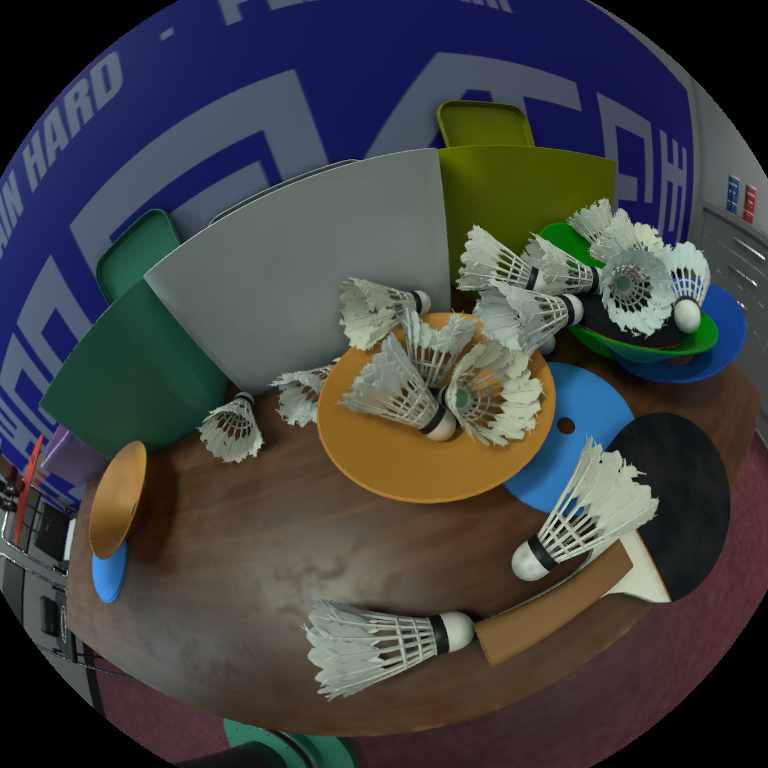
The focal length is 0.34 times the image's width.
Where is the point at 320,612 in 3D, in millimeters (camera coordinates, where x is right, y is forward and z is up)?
(-32, 94, -115)

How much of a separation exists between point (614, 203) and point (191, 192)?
114.4cm

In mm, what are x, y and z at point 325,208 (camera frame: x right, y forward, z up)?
(-47, 176, 142)

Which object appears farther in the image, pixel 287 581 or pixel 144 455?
pixel 144 455

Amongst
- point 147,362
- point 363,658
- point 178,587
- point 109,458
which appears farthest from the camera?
point 109,458

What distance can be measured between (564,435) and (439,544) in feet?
0.41

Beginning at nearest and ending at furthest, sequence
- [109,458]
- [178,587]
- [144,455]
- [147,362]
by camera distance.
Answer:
1. [178,587]
2. [147,362]
3. [144,455]
4. [109,458]

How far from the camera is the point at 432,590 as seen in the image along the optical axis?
128 millimetres

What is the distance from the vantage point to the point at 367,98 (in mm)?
260

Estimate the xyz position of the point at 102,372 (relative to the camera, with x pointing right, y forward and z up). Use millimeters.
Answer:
(-320, 174, 13)

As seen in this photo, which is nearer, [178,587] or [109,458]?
[178,587]

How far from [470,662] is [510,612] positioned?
1.79 inches

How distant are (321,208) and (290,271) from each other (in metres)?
0.06

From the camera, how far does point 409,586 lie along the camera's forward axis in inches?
5.25

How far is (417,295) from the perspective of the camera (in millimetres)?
239

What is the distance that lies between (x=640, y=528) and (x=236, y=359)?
0.39 m

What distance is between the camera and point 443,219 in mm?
214

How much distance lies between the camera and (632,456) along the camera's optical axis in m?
0.13

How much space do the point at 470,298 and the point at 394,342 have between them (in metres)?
0.20

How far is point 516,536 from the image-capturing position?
0.14 metres

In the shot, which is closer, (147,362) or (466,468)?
(466,468)

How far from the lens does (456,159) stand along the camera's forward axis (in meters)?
0.18

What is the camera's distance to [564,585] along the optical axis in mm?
91
